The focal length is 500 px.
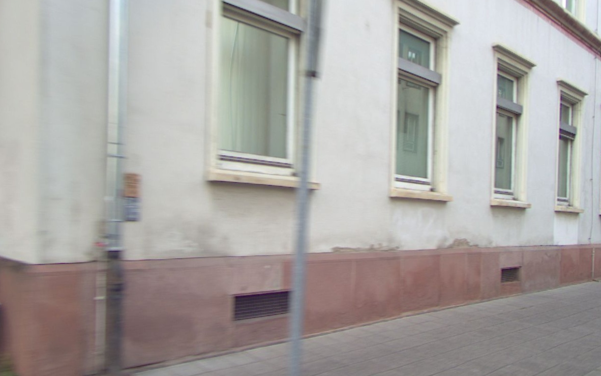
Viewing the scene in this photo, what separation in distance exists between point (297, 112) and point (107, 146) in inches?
97.1

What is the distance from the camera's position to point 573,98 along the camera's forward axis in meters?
12.2

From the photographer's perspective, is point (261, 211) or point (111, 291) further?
point (261, 211)

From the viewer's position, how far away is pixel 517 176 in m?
10.2

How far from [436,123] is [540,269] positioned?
14.1ft

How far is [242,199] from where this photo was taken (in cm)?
519

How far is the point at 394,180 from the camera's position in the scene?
23.2 feet

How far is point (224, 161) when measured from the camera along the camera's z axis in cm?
534

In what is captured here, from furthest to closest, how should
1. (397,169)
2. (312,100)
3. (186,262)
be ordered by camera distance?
1. (397,169)
2. (186,262)
3. (312,100)

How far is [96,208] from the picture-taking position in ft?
13.7

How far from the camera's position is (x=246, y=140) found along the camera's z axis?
6.37 meters

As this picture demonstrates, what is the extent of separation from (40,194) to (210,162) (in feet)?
5.37

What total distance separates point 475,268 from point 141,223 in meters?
6.00

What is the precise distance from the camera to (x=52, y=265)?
12.6 ft

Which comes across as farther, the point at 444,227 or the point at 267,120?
the point at 444,227

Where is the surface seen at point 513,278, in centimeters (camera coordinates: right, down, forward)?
(403, 166, 967)

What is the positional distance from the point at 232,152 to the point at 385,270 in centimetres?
273

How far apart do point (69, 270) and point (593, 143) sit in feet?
41.7

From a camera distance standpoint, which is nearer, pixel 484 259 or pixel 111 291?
pixel 111 291

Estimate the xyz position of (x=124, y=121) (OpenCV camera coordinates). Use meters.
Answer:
(-1.52, -0.55, 4.32)

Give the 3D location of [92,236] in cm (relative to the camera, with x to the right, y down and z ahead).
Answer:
(-175, 39, 416)

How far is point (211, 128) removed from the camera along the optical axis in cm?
603

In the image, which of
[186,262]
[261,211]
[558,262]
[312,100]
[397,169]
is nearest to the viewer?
[312,100]
